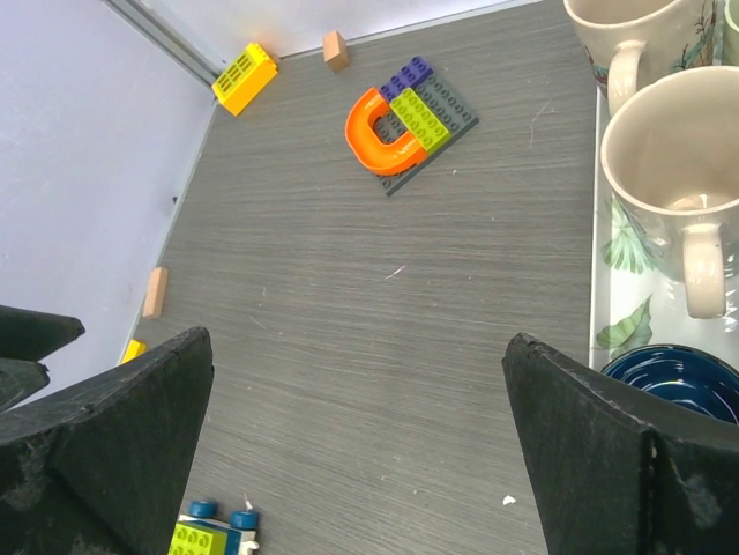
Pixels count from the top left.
Operator: Can you tell if the point at 284,422 is more than 100 centimeters away from the camera? Write 1 for yes and 0 for no.
Robot: 0
Operator: What's the camera depth reading for the point at 611,83, in centimeters? Roughly is fine.
Robot: Its depth is about 33 centimeters.
Operator: I want to know how far the point at 234,532 is from the camera. [centimeters] Roughly is fine.
Robot: Its depth is about 48 centimeters.
Operator: I need the depth offset of the point at 16,245 relative to the point at 659,201, please. [centimeters] Roughly is fine.
Robot: The point at 16,245 is farther by 30 centimeters.
Operator: How far does the point at 73,213 lie from the point of view of this shot, in centimeters? Roughly is fine.
Robot: Somewhere near 73 centimeters.
Operator: depth from camera for the point at 499,245
[centimeters] Roughly is fine.
Robot: Somewhere near 47 centimeters.
